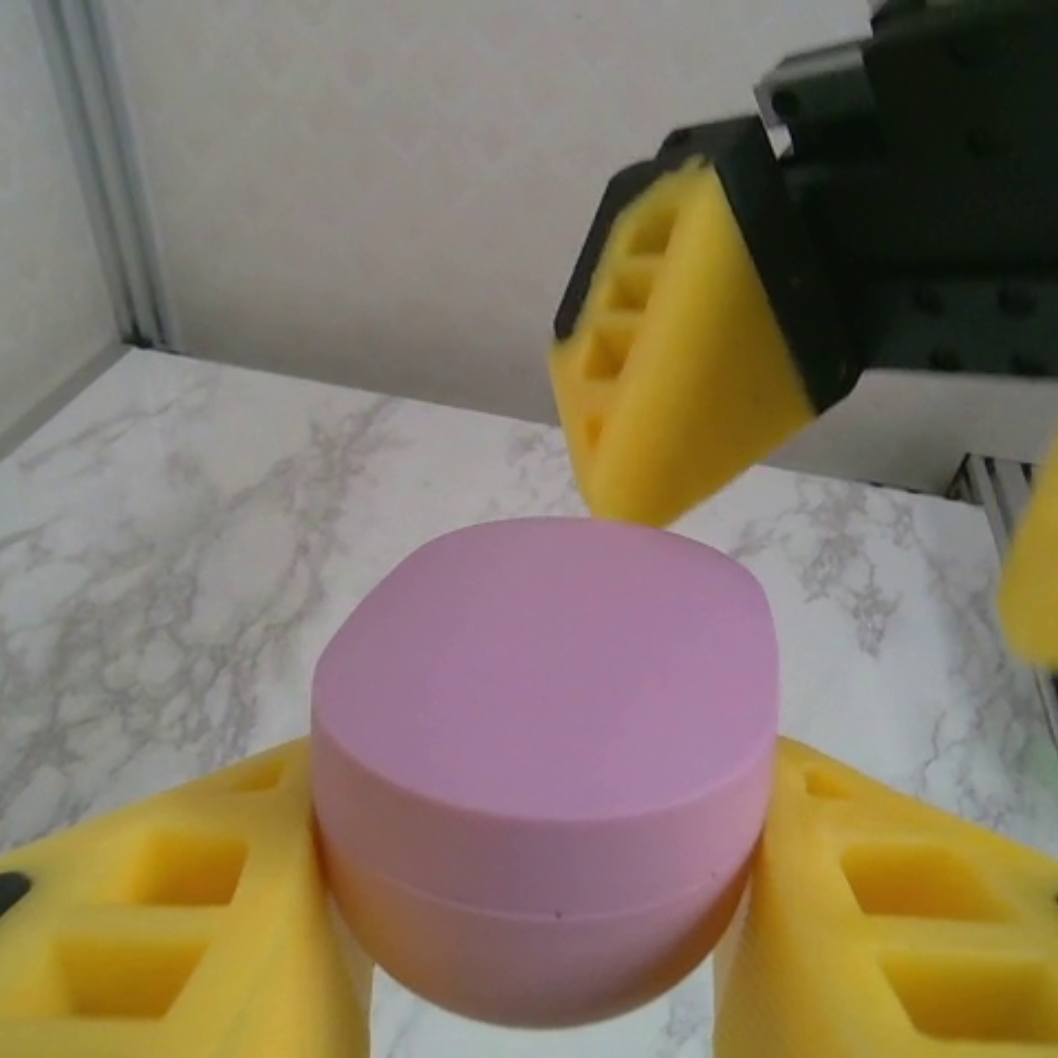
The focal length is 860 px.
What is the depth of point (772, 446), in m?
0.166
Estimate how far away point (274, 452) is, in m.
0.632
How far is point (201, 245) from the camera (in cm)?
73.1
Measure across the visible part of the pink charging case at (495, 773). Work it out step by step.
True size ~ 3.4 cm
Edge pixels: (311, 773), (770, 773)
Size in pixels = 770 - 311 = 459 px
